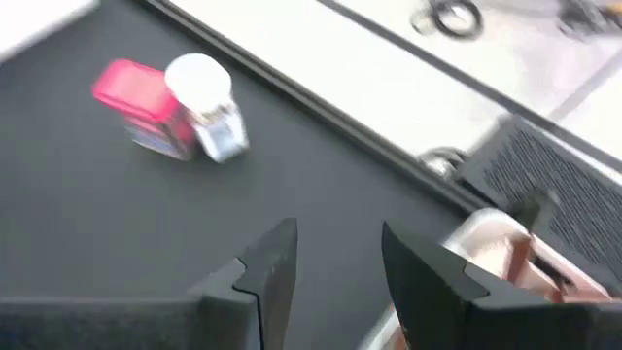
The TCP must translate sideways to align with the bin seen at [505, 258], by 12.2 centimeters to the right.
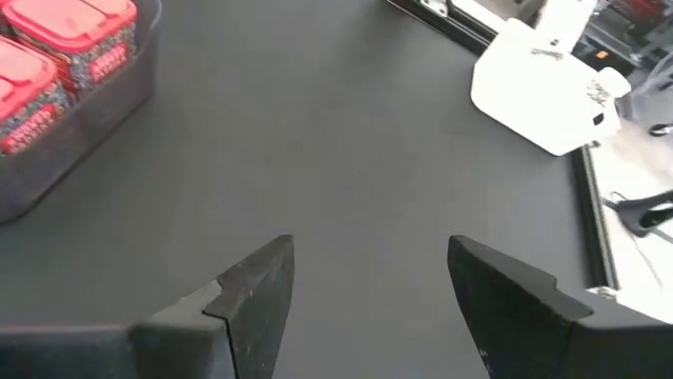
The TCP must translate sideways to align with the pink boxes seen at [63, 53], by 18.4 centimeters to the left.
